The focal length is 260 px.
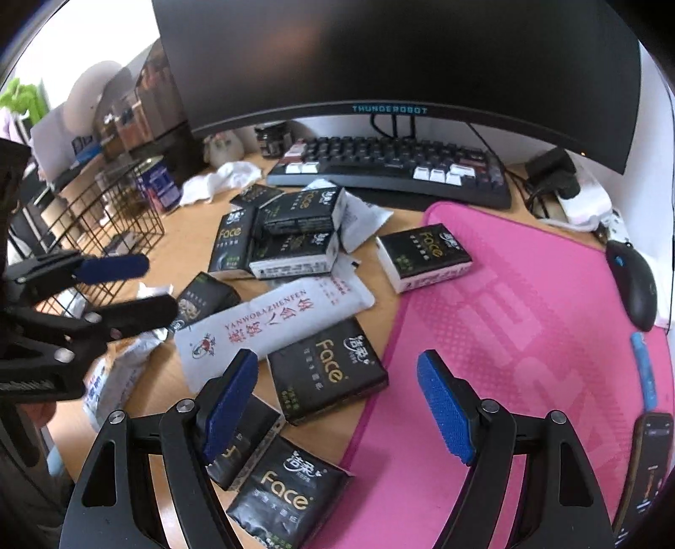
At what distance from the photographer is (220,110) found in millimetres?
256

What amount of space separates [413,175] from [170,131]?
1.441 ft

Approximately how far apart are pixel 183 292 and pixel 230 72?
256mm

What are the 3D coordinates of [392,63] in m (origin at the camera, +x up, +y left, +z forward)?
(0.202, -0.050, 0.170)

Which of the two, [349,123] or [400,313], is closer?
[400,313]

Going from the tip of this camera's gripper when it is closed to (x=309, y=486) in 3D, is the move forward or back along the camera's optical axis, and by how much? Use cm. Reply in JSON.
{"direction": "back", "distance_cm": 2.8}

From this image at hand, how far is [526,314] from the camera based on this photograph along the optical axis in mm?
164

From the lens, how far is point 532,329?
0.509ft

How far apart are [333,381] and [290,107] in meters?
0.27

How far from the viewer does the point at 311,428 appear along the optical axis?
14.3 centimetres

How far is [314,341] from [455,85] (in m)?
0.25

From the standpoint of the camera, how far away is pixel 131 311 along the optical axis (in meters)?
0.08

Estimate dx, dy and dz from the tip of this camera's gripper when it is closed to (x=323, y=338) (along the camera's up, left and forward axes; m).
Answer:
(0.002, 0.010, 0.034)

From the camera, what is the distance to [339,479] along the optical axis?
0.340 feet

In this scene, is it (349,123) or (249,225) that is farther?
(349,123)

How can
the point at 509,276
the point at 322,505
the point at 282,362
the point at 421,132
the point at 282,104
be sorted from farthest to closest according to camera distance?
the point at 421,132 > the point at 282,104 > the point at 509,276 > the point at 282,362 > the point at 322,505

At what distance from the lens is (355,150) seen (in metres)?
0.32

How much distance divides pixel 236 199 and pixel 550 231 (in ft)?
1.26

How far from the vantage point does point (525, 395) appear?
0.13 metres

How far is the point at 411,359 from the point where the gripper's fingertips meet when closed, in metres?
0.06

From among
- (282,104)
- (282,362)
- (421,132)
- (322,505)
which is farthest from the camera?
(421,132)

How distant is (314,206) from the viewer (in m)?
0.21

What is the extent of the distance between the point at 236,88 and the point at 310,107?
0.329ft

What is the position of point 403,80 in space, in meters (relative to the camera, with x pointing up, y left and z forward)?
(0.189, -0.061, 0.181)

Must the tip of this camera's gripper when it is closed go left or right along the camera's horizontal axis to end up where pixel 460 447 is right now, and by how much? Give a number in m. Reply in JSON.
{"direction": "right", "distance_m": 0.038}

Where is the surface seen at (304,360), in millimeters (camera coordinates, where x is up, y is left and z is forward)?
(-47, 20, 154)

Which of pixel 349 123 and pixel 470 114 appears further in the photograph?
pixel 349 123
